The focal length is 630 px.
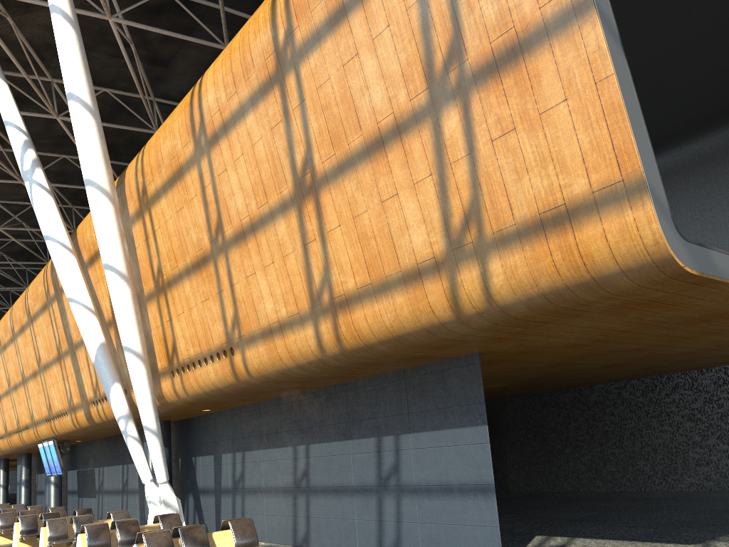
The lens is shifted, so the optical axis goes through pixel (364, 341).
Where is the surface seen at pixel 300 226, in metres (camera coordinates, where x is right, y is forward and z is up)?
(-0.90, 8.84, 1.63)

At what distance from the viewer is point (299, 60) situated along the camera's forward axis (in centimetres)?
815

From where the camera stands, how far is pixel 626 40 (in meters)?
11.0

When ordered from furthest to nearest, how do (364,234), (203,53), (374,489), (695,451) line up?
1. (203,53)
2. (695,451)
3. (374,489)
4. (364,234)

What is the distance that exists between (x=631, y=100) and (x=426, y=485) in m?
6.34

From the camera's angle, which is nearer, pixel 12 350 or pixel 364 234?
pixel 364 234

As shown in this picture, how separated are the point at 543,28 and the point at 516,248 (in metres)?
1.99

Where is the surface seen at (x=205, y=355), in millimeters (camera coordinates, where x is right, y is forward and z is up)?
(-2996, 11818, -265)

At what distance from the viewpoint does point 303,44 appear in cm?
803

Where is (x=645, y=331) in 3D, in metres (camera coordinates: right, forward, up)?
(3.77, 8.41, 0.14)

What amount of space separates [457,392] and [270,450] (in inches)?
221

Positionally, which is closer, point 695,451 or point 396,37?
point 396,37

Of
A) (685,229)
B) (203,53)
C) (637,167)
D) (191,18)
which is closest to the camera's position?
(637,167)

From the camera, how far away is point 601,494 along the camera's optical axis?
58.8ft

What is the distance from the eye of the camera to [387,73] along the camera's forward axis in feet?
23.2

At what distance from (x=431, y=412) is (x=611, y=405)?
11.0m

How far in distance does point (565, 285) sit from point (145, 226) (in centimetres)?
930

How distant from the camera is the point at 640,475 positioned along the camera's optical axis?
58.9 ft

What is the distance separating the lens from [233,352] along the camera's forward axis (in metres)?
11.1

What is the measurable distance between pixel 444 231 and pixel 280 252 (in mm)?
3208

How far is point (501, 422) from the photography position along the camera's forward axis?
863 inches

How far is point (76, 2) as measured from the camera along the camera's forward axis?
20.9 m

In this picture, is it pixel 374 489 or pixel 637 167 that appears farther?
pixel 374 489
